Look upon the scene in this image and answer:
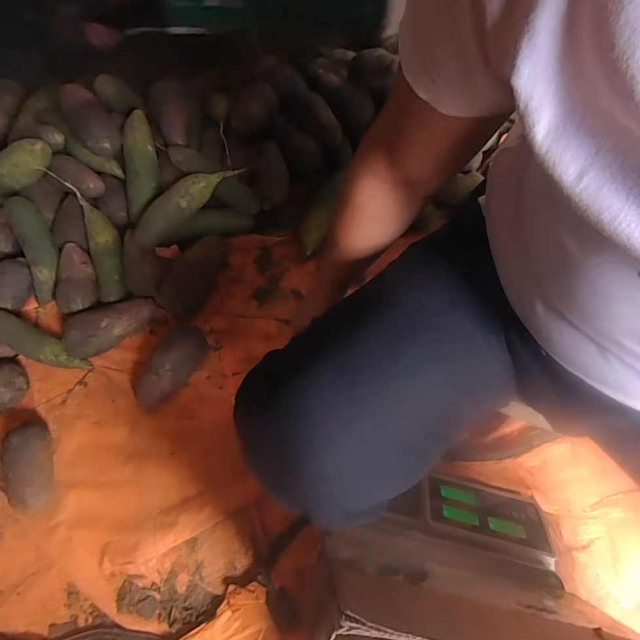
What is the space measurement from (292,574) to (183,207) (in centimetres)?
63.4

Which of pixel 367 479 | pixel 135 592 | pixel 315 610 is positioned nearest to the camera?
pixel 367 479

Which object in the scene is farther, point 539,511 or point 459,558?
point 539,511

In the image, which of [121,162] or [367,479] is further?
[121,162]

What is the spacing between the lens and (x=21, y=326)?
64.0 cm

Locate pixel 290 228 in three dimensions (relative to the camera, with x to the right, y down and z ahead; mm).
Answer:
(-60, -189, 760)

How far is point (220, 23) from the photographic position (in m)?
0.408

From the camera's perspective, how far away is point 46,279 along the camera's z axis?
67.8cm

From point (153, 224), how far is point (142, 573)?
1.882ft

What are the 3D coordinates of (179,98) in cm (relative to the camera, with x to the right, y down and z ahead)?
(-27.7, -43.7, 72.9)

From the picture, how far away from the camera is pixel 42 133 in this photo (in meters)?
0.661

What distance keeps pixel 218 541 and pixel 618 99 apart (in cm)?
70.2

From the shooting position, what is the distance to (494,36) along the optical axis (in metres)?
0.153

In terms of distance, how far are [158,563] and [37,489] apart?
0.220 m

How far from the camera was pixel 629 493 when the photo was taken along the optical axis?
24.80 inches

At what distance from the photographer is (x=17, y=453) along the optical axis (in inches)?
22.60

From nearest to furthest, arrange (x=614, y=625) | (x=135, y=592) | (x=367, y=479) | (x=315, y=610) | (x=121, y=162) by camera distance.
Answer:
(x=367, y=479) < (x=614, y=625) < (x=315, y=610) < (x=135, y=592) < (x=121, y=162)

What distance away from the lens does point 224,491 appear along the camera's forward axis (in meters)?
0.621

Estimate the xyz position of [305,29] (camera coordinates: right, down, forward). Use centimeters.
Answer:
(-1.5, -30.3, 38.5)

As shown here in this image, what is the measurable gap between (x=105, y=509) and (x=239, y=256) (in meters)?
0.502

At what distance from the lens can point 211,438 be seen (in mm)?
636

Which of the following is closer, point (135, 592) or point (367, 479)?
point (367, 479)

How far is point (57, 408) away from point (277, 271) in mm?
465
